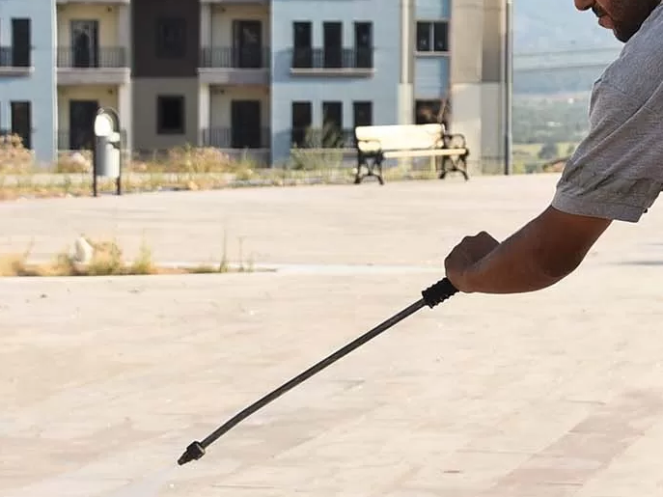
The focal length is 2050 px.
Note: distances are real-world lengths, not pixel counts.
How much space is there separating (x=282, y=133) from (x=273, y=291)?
54123mm

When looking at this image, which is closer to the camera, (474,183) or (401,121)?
(474,183)

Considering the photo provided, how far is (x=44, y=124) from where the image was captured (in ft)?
225

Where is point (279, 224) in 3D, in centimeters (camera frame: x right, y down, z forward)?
(-61, -28, 2417)

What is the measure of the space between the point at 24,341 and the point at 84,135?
59106 mm

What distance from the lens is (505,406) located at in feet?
31.4

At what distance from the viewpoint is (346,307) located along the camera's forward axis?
546 inches

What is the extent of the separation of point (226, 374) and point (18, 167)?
1272 inches

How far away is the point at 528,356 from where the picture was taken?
11.3 meters

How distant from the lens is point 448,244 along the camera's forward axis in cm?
2082

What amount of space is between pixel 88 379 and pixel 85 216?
49.2 feet

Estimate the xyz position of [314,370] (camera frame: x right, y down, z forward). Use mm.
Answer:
(-35, 244, 4104)

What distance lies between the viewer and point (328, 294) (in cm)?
1486

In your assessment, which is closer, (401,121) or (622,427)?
(622,427)

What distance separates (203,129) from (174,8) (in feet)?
14.4

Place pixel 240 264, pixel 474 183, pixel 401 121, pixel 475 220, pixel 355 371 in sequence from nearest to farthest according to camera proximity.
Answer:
pixel 355 371, pixel 240 264, pixel 475 220, pixel 474 183, pixel 401 121

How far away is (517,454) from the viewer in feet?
27.3

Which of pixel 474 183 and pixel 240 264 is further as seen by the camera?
pixel 474 183

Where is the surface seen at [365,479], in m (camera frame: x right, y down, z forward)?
(0.13, 0.87, 7.72)

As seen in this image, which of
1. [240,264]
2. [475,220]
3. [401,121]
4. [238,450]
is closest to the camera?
[238,450]

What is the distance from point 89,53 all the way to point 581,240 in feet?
223

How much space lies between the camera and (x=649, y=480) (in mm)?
7706

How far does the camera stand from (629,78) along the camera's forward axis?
3173mm
